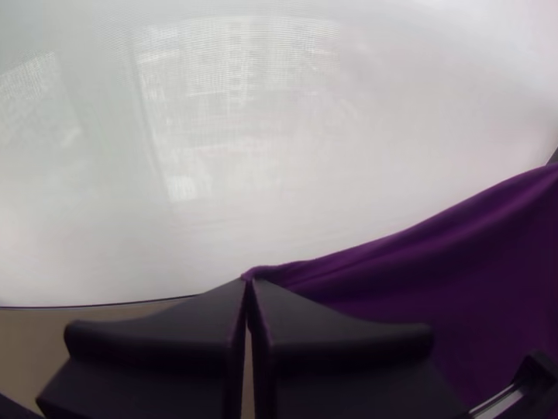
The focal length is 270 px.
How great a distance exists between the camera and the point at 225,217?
234 mm

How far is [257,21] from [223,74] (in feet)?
0.240

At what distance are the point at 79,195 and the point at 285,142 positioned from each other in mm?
250

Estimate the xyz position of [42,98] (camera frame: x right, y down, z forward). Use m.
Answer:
(-0.263, -0.131, 0.194)

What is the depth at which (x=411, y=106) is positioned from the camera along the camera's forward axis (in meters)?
0.359

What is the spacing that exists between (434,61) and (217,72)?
338 mm

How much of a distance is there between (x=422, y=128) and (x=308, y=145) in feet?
0.657

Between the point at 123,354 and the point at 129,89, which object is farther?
the point at 129,89

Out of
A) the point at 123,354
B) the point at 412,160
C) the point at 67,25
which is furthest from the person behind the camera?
the point at 412,160

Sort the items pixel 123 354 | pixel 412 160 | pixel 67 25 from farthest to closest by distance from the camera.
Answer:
pixel 412 160
pixel 67 25
pixel 123 354

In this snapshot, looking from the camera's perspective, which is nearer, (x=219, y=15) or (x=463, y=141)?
(x=219, y=15)

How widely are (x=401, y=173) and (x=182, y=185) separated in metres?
0.250

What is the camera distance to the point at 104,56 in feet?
0.667

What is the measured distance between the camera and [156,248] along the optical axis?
0.208 meters

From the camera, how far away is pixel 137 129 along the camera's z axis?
26.5 centimetres

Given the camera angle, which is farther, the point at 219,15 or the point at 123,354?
the point at 219,15

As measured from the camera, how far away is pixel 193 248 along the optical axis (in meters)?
0.210

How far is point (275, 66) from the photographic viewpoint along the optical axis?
10.92 inches

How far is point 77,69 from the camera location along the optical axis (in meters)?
0.198

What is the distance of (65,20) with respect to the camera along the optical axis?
165 mm

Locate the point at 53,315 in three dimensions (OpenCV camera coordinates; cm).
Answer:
(-17.6, 8.5, 14.2)

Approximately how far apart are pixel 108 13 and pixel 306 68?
0.782ft

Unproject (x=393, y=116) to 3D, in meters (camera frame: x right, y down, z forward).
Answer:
(0.167, -0.132, 0.343)
